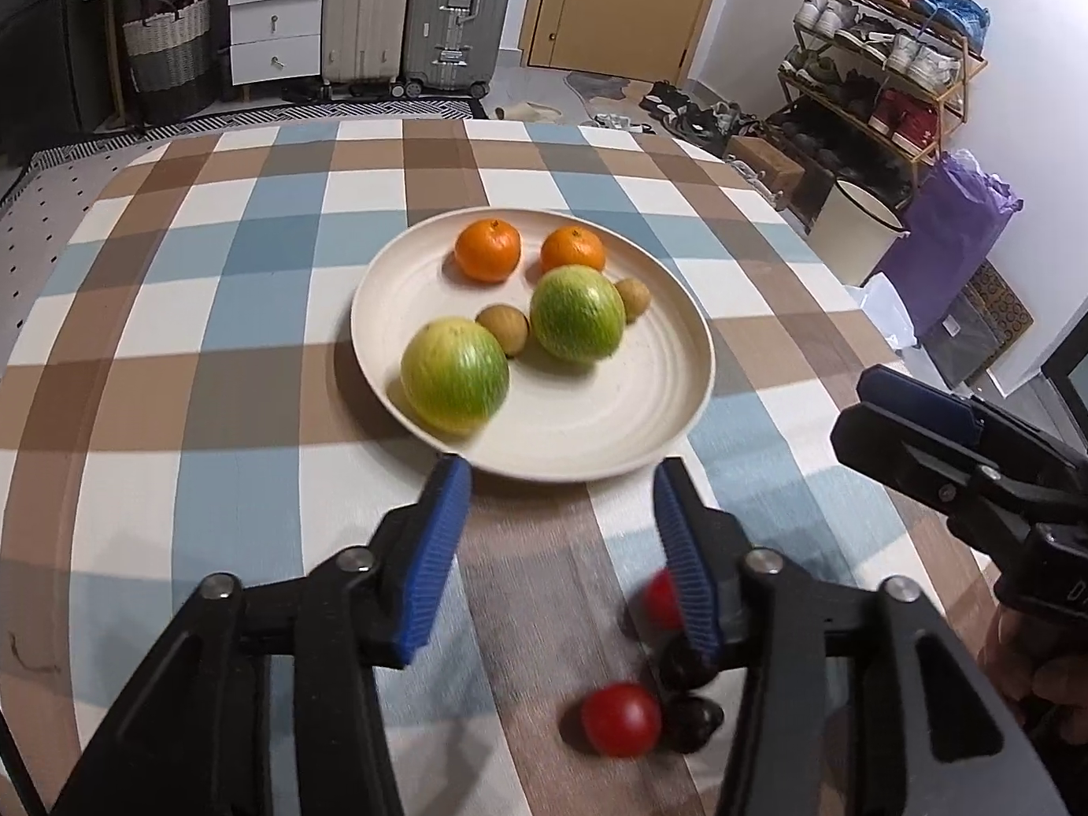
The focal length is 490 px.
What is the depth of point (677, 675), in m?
0.15
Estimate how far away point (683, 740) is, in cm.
13.0
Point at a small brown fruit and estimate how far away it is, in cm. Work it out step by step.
Location: (505, 322)
Edges: (490, 306), (524, 345)
Size in the image = sqrt((524 - 490)^2 + (345 - 306)^2) = 52 px
Real size: about 2.7 cm
Depth = focal length * real size / size in the image = 490 * 2.7 / 52 = 25.4 cm
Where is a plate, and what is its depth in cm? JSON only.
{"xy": [567, 421], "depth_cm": 24.1}
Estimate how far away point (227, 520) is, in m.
0.17
